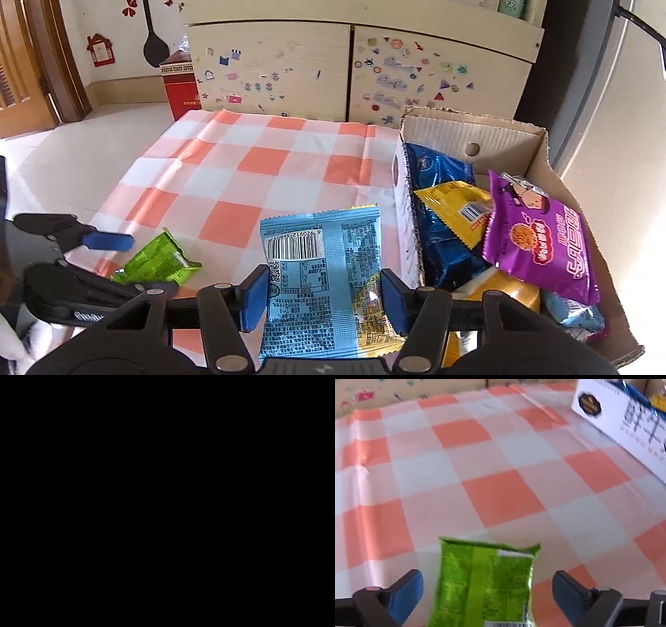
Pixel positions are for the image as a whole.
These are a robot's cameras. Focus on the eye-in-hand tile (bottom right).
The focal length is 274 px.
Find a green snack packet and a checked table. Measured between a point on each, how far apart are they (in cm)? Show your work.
Green snack packet: pixel (482, 600), depth ≈ 15.4 cm
Checked table: pixel (491, 469), depth ≈ 25.5 cm
Offset in the image plane ≈ 9.1 cm
Depth offset = 25.5 - 15.4 = 10.1 cm
Total distance = √(offset in the image plane² + depth offset²) = √(9.1² + 10.1²) = 13.6 cm
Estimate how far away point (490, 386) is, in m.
0.42
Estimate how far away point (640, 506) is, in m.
0.23
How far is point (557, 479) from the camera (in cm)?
25.0
